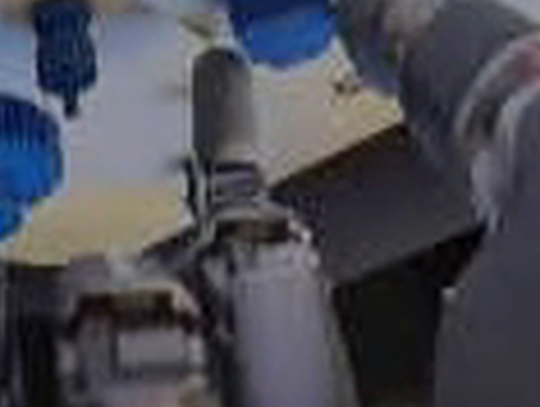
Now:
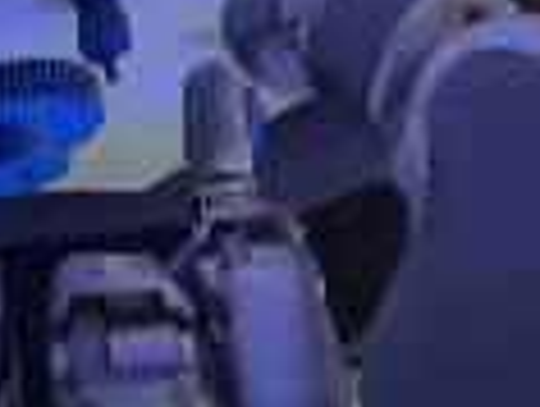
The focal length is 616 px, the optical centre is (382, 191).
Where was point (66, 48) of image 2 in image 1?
[22, 80]
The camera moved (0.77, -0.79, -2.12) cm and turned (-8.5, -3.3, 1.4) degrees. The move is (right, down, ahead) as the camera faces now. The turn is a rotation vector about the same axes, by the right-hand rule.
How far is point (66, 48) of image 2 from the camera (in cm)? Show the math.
Same point in image 1: (22, 80)
Lens distortion: too large to triangulate
Depth by eye ≈ 16.6 cm
